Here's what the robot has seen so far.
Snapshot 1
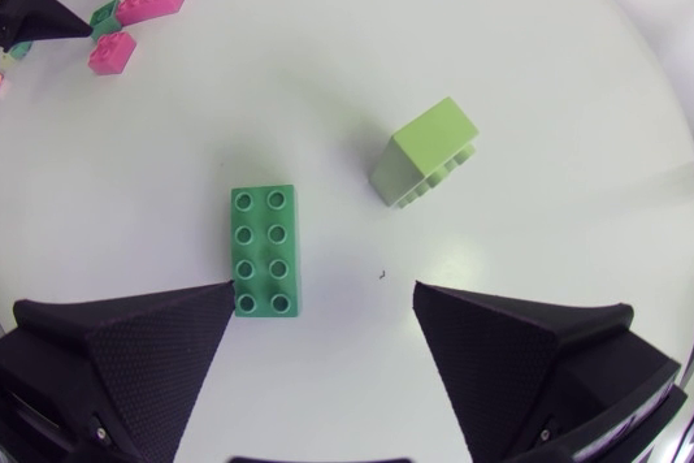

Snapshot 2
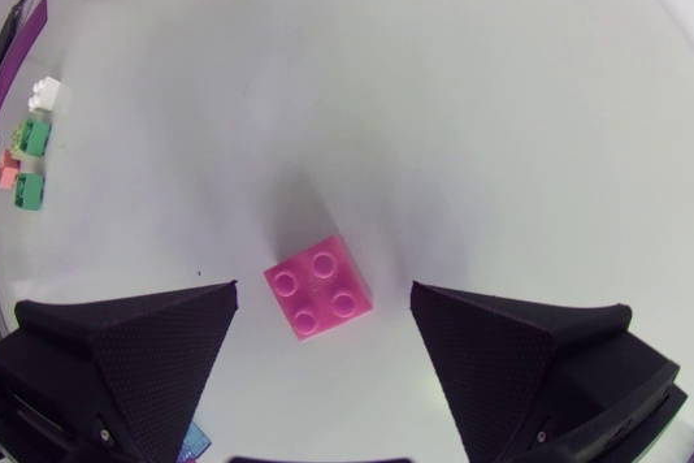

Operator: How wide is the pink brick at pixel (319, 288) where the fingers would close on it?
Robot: Approx. 3.2 cm
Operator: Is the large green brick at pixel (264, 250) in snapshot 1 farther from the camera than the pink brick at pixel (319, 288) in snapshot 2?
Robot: Yes
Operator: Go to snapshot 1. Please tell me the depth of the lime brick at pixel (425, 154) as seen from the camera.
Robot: Approx. 9.7 cm
